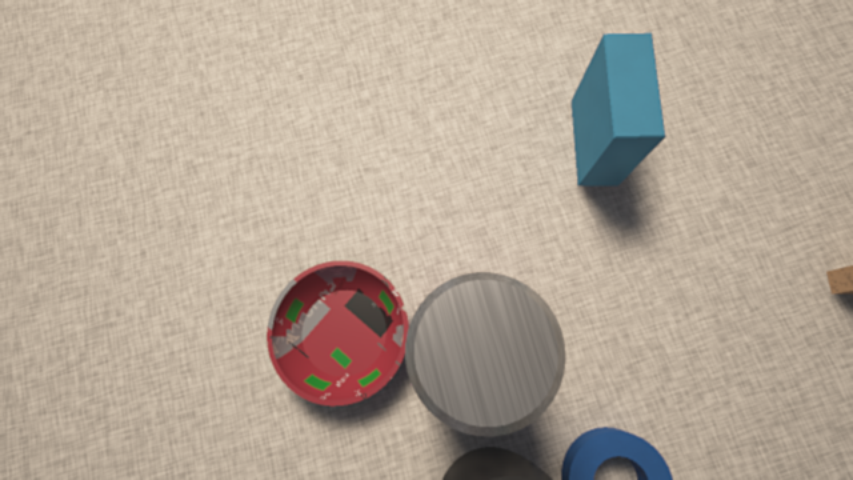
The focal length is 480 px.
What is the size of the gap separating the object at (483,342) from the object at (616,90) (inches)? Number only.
4.2
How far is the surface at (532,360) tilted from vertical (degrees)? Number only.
90
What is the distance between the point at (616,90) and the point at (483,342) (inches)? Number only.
6.7
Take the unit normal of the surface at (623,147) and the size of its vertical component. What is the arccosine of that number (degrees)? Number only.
90
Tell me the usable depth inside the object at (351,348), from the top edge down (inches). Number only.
0.8
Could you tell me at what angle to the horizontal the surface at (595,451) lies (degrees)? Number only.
0
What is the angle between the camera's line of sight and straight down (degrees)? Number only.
15
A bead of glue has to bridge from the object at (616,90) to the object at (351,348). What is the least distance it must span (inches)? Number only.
5.7
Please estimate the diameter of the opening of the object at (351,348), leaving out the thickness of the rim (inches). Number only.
3.2
